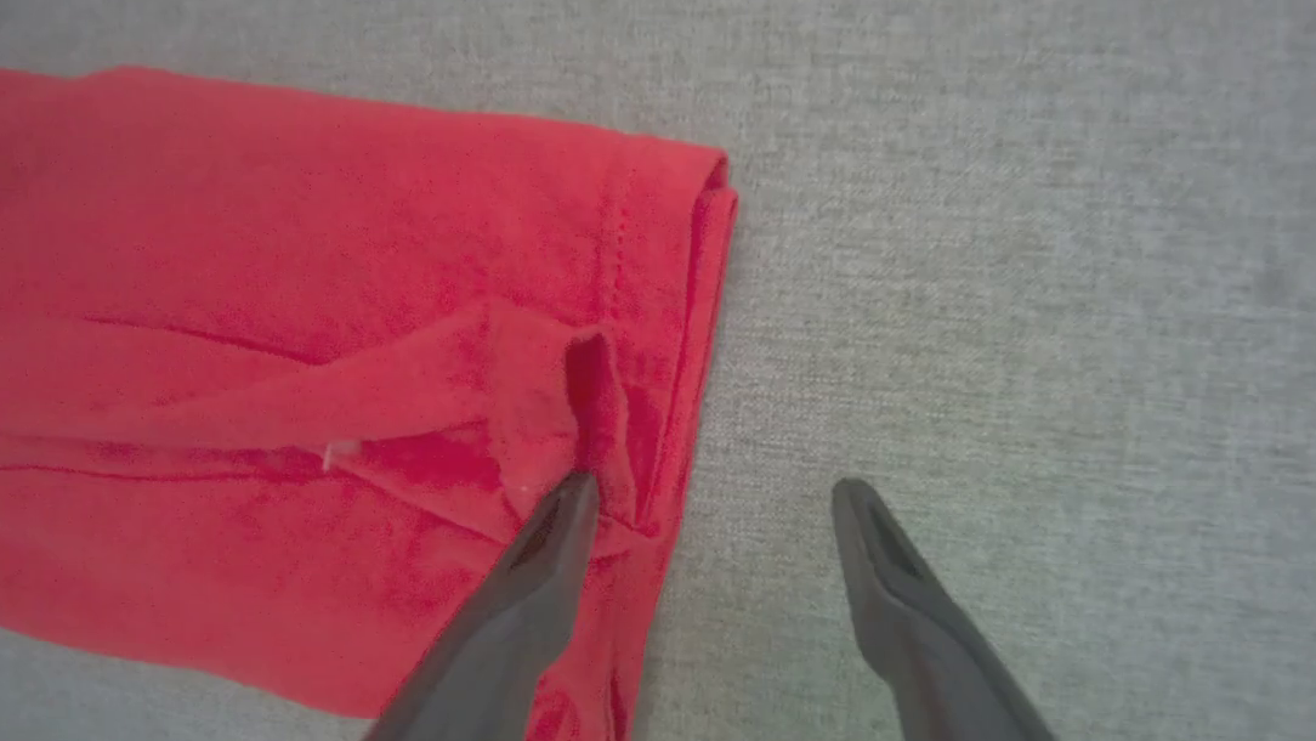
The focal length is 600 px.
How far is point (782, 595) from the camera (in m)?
0.114
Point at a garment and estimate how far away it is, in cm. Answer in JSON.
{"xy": [277, 303], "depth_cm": 12.0}
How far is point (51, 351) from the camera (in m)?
0.129
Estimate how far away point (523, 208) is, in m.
0.107
